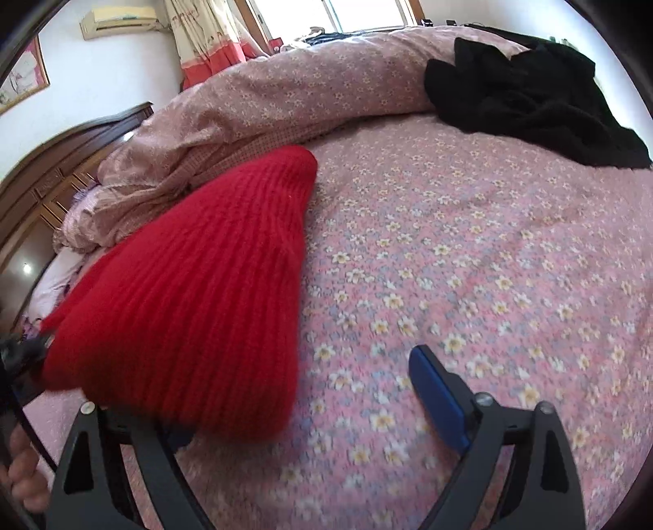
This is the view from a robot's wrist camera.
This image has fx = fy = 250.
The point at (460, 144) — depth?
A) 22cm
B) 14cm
A)
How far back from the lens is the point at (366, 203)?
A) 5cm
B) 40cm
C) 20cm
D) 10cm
C)
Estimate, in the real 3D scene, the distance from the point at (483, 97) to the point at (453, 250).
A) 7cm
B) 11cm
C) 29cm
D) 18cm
C)
